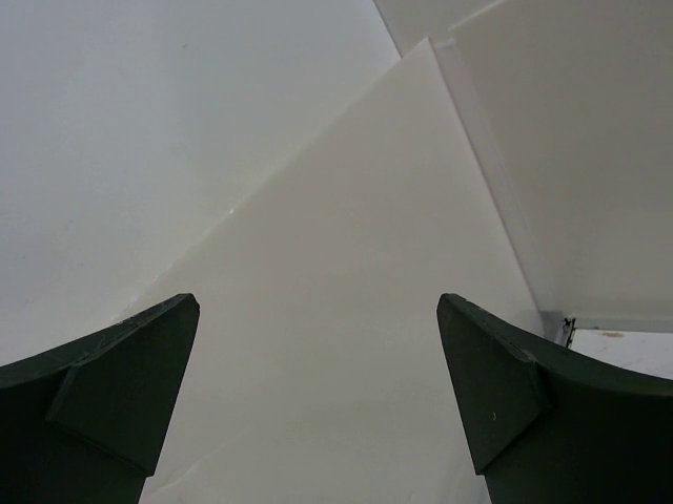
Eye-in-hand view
farther of the spot at (589, 421) and the spot at (285, 406) = the spot at (285, 406)
nearer the camera, the spot at (473, 70) or the spot at (11, 391) = the spot at (11, 391)
the spot at (76, 357) observed depth = 3.3 in
the spot at (568, 223) depth (from camera) = 25.3 in
the spot at (488, 305) camera range = 25.7 in
